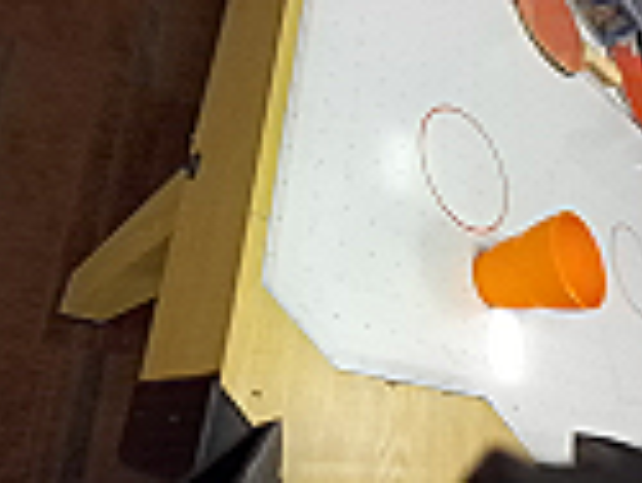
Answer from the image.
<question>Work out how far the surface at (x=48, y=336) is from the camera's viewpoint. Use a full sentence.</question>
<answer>Measured from the camera, the surface at (x=48, y=336) is 88.6 cm away.</answer>
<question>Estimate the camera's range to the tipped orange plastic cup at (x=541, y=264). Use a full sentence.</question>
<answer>The tipped orange plastic cup at (x=541, y=264) is at a depth of 33.2 cm.</answer>
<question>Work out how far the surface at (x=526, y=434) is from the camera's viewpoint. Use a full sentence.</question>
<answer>From the look of it, the surface at (x=526, y=434) is 36.9 cm from the camera.</answer>
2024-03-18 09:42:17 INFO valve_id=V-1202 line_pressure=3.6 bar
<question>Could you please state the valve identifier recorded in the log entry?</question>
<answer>The recorded valve identifier is V-1202.</answer>
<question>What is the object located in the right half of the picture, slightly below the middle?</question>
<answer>It is an orange cup.</answer>
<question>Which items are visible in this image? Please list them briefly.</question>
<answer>Orange cup, white dotted tabletop, wooden frame, red paddle-like objects, dark floor.</answer>
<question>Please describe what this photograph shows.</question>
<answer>The photograph shows an orange cup on a white, dotted surface with a wooden border, with paddle-like objects at the upper right and a dark brown floor to the left.</answer>
